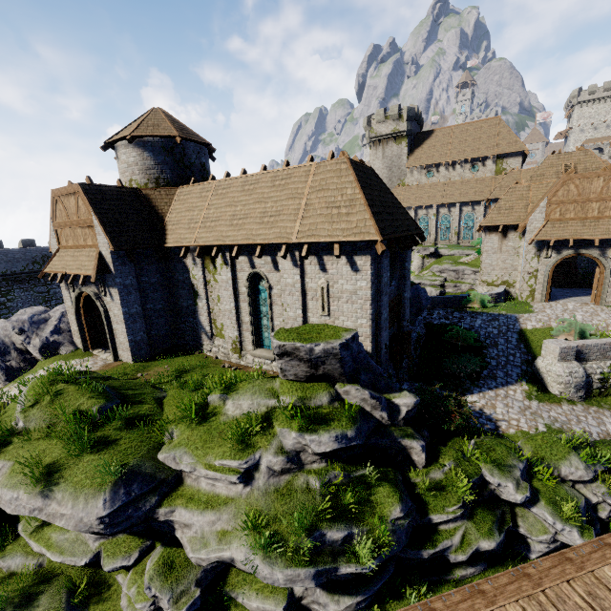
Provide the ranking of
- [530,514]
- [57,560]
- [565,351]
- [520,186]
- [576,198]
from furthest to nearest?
[520,186] → [576,198] → [565,351] → [530,514] → [57,560]

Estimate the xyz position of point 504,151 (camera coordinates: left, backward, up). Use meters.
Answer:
(-26.75, -41.06, 20.72)

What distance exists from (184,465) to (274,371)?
21.1 feet

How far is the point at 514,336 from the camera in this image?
18688mm

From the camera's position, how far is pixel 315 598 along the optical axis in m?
8.07

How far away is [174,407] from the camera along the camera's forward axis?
1088 centimetres

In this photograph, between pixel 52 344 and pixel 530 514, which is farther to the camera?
pixel 52 344

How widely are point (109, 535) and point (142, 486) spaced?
1220mm

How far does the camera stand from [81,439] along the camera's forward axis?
8.88 metres

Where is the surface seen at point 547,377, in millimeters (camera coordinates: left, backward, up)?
(-12458, -15727, -3710)

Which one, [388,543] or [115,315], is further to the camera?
[115,315]

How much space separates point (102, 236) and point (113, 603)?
45.4 feet

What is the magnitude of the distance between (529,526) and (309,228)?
1236 cm

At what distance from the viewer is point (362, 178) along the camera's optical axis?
41.1ft

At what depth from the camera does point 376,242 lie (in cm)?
1047

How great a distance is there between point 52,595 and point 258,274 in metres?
12.4

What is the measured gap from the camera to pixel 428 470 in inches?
383

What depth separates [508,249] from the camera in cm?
2633

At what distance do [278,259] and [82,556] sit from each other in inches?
457

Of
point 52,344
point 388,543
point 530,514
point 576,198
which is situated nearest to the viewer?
point 388,543

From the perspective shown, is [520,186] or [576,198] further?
[520,186]

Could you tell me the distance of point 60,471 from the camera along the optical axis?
27.5 ft

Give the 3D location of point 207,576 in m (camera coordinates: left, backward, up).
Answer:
(2.63, -8.20, -7.27)
